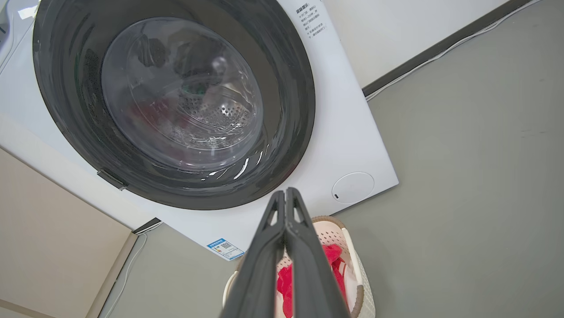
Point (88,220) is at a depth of 1296 millimeters.
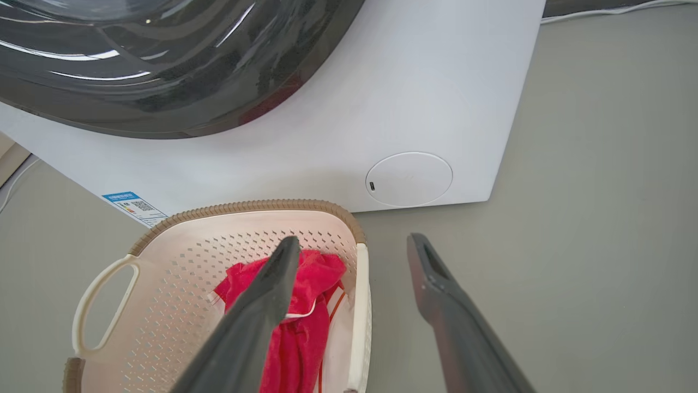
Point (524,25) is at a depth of 221 millimeters.
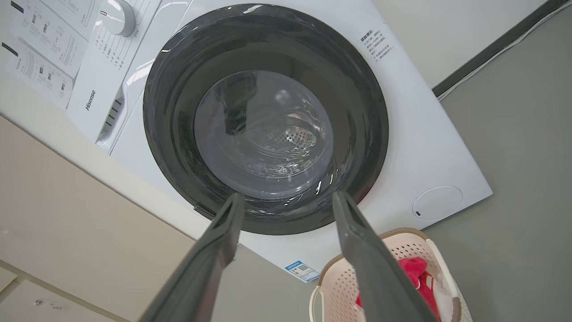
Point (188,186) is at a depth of 587 millimeters.
